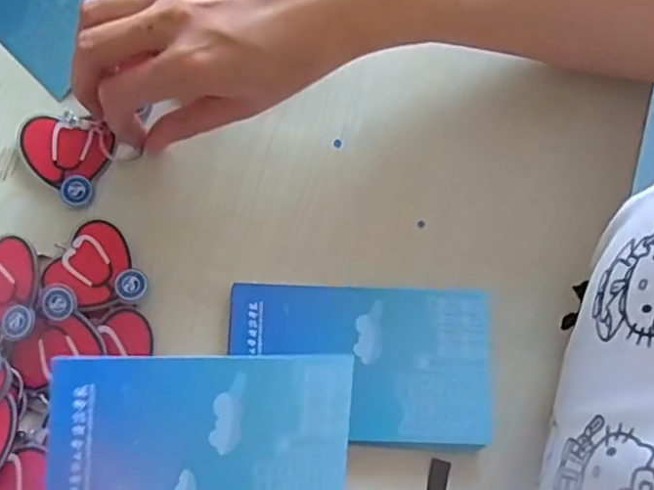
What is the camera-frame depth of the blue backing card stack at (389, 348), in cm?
33.1
